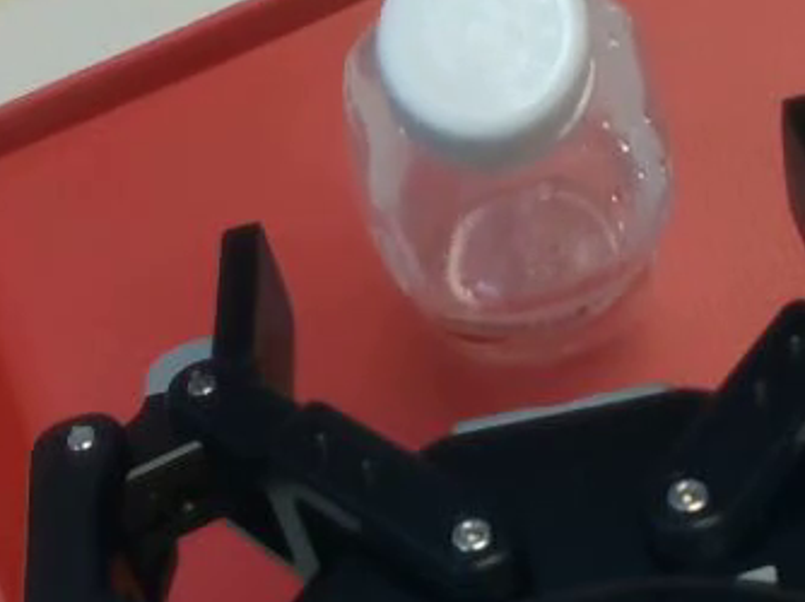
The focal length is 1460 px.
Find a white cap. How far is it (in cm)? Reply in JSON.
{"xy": [483, 54], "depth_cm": 21.5}
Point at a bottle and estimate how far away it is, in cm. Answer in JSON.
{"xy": [504, 133], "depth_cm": 21.6}
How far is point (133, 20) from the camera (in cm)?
47.1
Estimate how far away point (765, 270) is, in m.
0.432
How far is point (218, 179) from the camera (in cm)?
46.1
